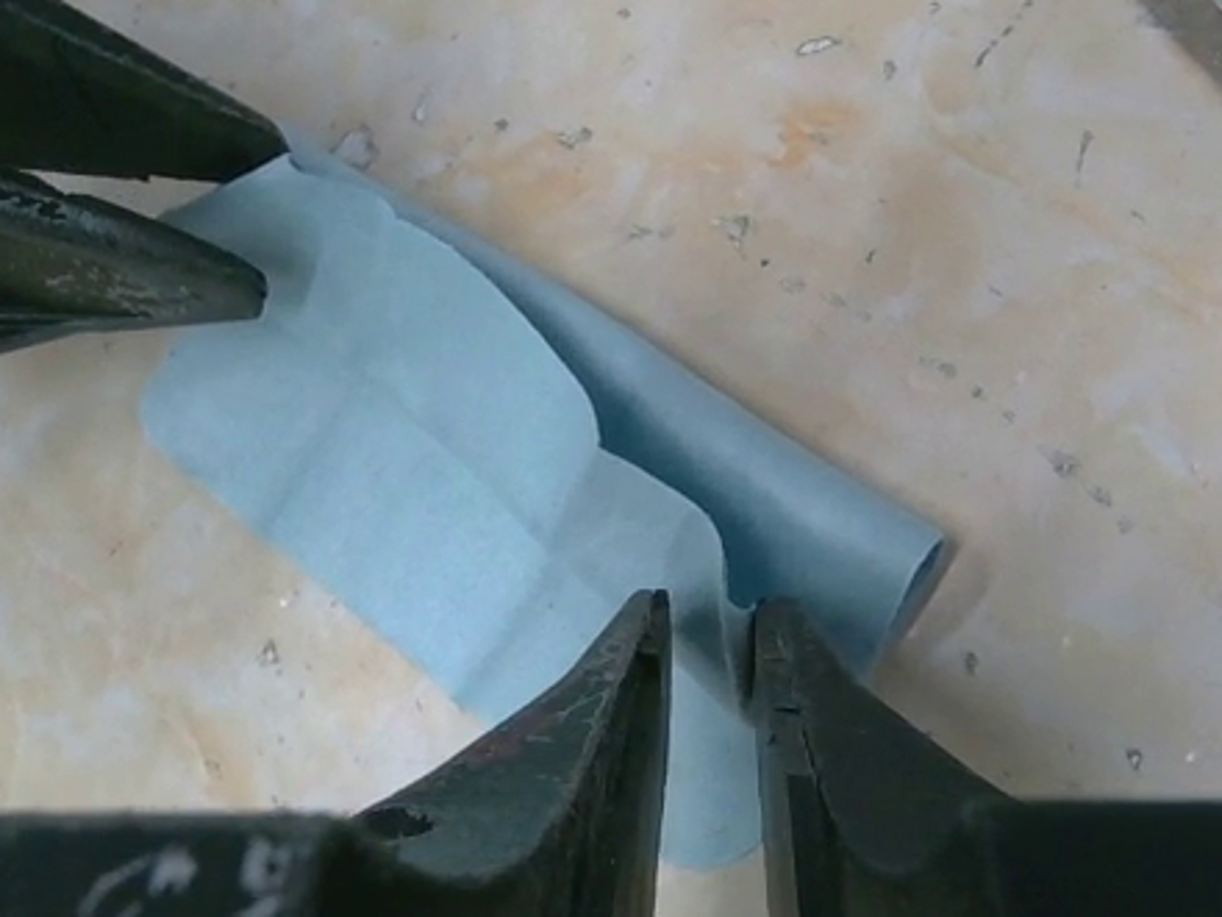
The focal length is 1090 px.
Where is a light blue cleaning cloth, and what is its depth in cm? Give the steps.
Pixel: (479, 457)
Edge pixels: (390, 639), (609, 317)
Span in pixels = √((609 − 390)² + (639 − 317)²) = 389 px
True span ≈ 6.4 cm
Depth = focal length × true span / span in pixels = 1090 × 6.4 / 389 = 17.9 cm
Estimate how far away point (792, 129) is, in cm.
17.3
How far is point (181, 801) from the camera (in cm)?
18.5
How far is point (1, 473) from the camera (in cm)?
20.7
